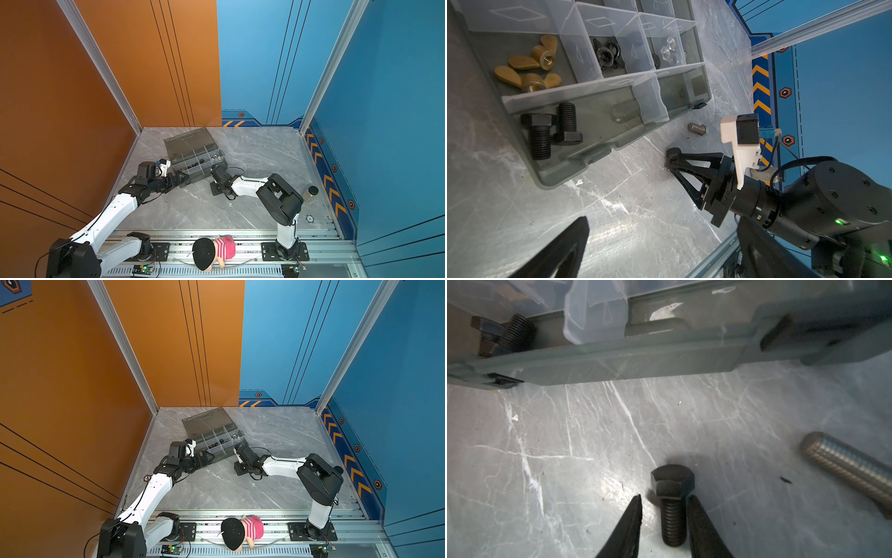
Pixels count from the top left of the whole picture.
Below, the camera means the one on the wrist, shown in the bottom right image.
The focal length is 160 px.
Relative to the hand, does the silver bolt at x=841, y=465 fall on the left or right?
It's right for the silver bolt at x=841, y=465.
wrist cam: the silver bolt at x=841, y=465 above or below the jaws' center line, how far
A rough figure will do.
That's 3 cm up, gripper frame.
What three-part shift, in the hand's frame, reaches the black bolt at x=672, y=484? A rough figure will do.
Shift 1 cm to the right, 2 cm up and 0 cm back.
